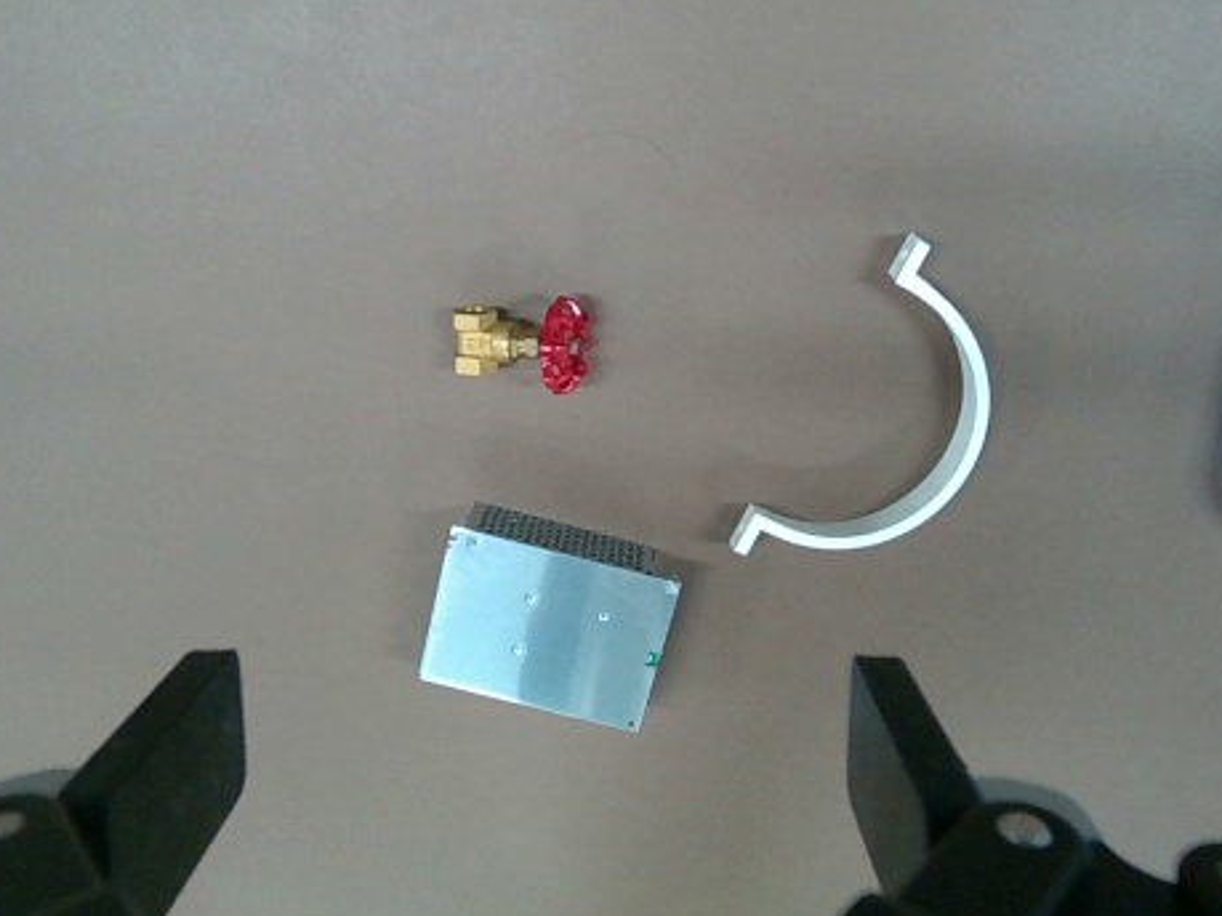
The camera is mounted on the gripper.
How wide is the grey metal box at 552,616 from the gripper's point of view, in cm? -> 13.0 cm.
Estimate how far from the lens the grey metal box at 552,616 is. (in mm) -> 572 mm.
